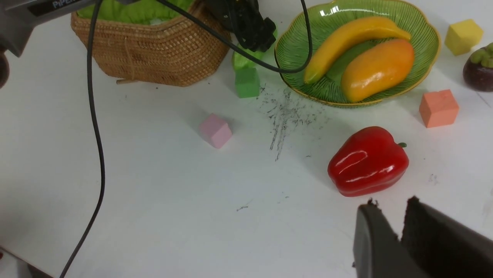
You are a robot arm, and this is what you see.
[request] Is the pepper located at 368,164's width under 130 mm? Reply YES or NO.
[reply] YES
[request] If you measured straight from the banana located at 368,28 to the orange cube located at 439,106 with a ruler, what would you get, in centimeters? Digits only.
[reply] 17.0
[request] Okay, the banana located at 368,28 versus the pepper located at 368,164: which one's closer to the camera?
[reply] pepper
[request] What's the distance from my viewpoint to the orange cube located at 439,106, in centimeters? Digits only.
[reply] 46.8
